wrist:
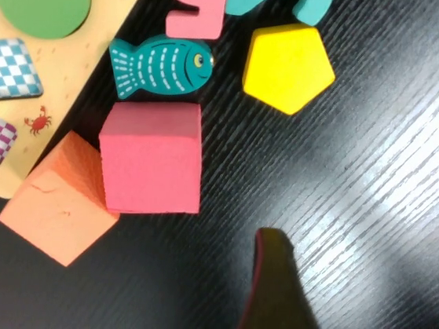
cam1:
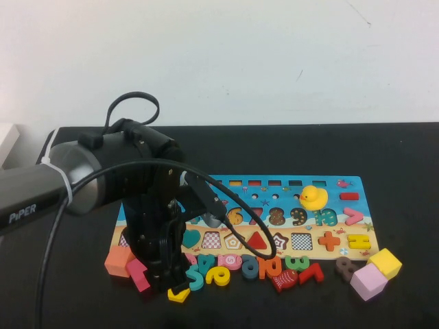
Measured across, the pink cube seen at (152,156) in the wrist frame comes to 0.037 meters.
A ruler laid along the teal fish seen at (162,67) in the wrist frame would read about 0.039 meters.
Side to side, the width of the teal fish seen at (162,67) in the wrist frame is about 0.023 meters.
